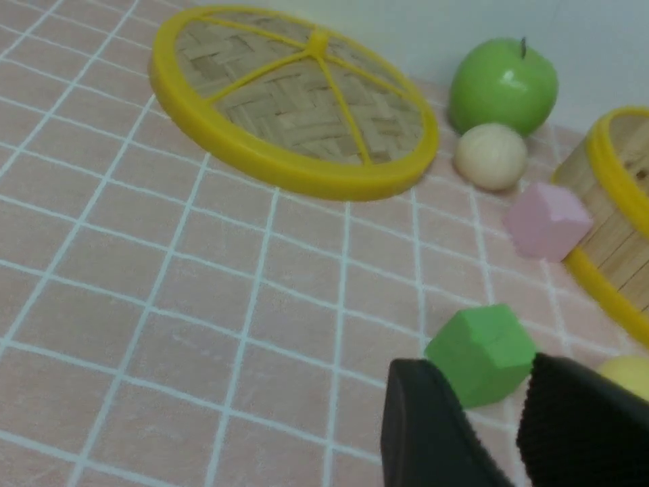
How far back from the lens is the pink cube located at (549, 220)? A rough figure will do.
about 39 cm
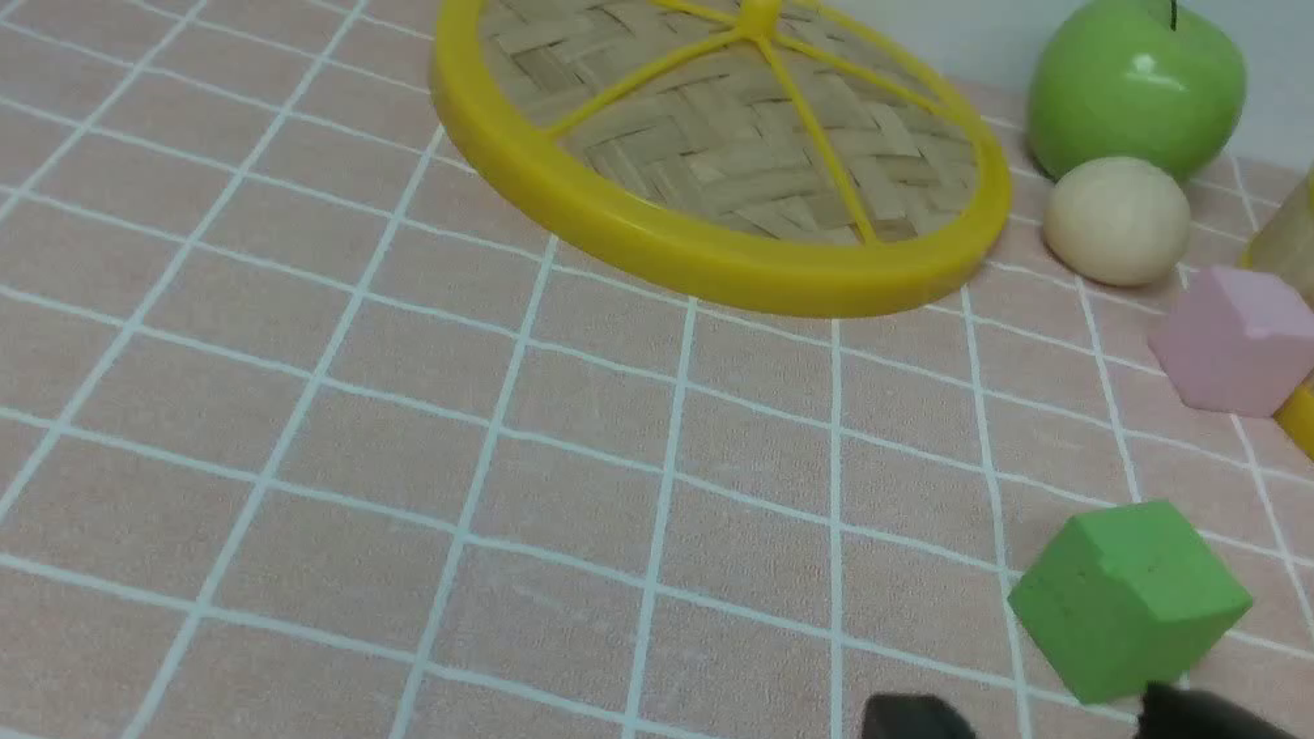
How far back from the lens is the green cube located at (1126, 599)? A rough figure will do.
about 27 cm
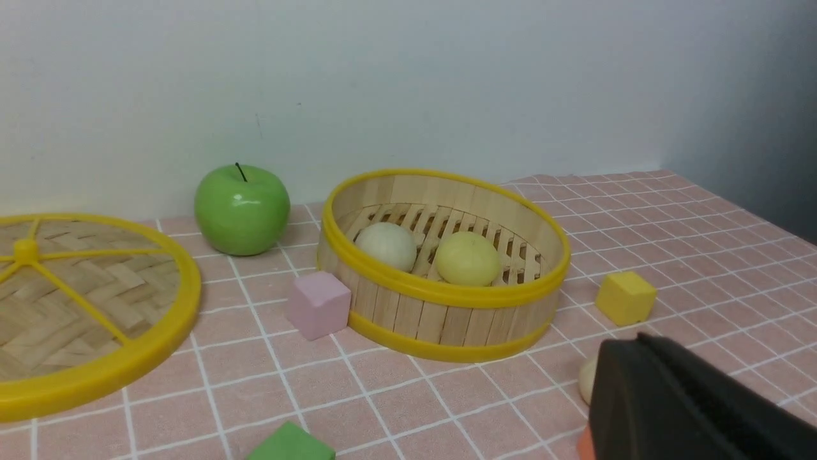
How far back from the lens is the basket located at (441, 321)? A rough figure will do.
about 42 cm
